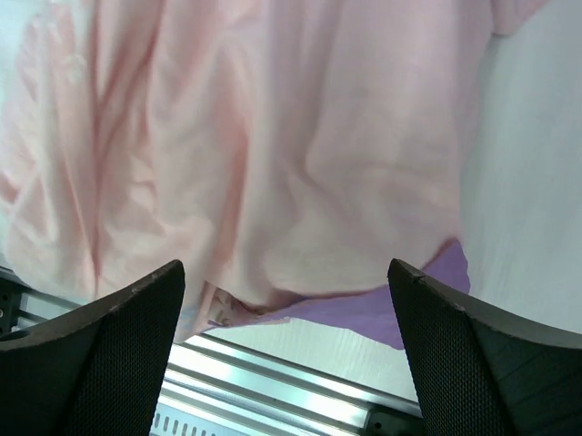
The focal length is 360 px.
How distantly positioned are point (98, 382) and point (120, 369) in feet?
0.03

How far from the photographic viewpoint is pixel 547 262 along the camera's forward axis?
0.31m

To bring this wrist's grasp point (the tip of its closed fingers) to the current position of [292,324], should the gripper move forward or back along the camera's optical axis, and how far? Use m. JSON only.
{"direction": "forward", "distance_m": 0.209}

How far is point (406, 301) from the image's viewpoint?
12.8cm

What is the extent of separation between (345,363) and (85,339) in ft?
1.03

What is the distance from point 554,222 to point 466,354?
29.7 centimetres

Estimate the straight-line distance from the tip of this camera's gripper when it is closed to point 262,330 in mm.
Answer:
234

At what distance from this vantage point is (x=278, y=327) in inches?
14.17

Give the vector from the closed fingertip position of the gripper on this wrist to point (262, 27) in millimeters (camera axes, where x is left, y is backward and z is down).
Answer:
(10, -9, -106)

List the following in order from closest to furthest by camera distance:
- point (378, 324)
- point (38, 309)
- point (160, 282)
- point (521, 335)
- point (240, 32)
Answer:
point (521, 335)
point (160, 282)
point (240, 32)
point (378, 324)
point (38, 309)

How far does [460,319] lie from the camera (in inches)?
3.43

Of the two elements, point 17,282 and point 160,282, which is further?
point 17,282

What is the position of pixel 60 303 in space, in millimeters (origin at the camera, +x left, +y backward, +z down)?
(259, -398, 96)

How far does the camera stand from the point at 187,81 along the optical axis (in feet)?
0.56

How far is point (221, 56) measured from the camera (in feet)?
0.54

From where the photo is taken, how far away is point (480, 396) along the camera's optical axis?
7.8 centimetres

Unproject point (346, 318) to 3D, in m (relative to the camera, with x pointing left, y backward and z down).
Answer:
(-0.042, -0.259, 0.072)

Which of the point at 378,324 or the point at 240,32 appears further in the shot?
the point at 378,324

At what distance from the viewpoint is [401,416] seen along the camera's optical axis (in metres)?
0.34

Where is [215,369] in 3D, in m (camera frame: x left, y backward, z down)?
(0.078, -0.375, 0.159)

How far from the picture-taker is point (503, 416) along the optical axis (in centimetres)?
7.1

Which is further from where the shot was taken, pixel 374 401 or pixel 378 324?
pixel 374 401

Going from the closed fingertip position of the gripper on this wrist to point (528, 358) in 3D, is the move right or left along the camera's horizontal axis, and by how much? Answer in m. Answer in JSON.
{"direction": "right", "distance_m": 0.044}

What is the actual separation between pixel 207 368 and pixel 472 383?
0.34 metres

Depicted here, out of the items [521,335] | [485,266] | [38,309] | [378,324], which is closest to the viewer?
[521,335]

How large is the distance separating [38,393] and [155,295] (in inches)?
2.16

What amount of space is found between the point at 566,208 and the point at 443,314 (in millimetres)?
293
